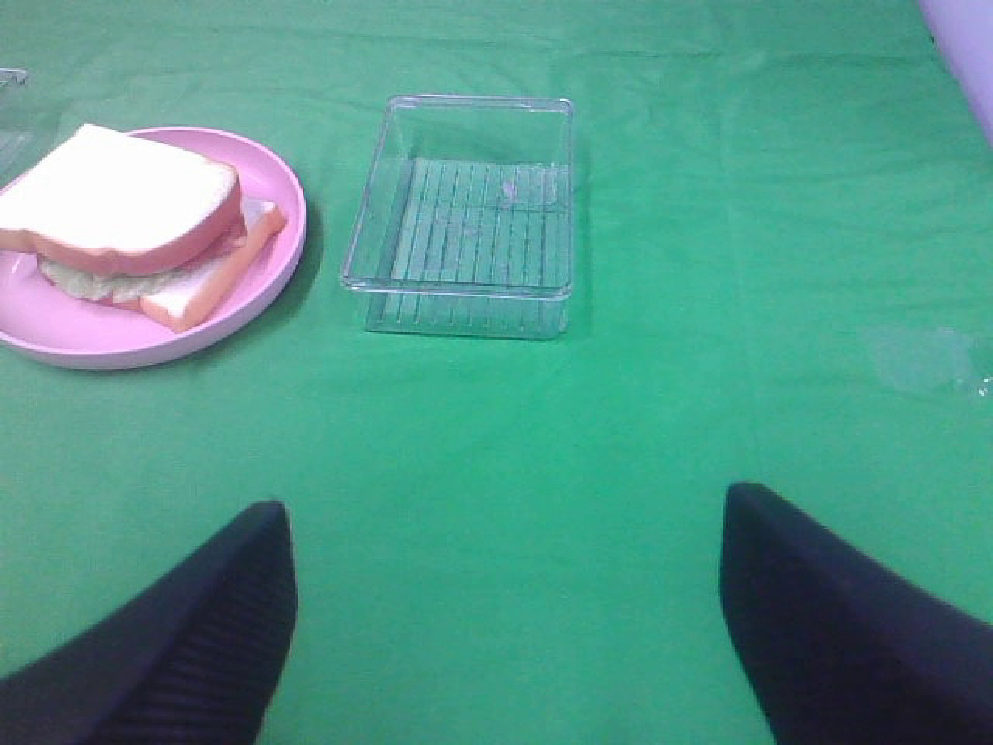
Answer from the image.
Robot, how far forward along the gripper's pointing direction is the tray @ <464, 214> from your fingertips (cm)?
Approximately 43.4 centimeters
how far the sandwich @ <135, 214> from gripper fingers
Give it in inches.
Approximately 16.4 inches
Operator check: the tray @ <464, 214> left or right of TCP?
Left
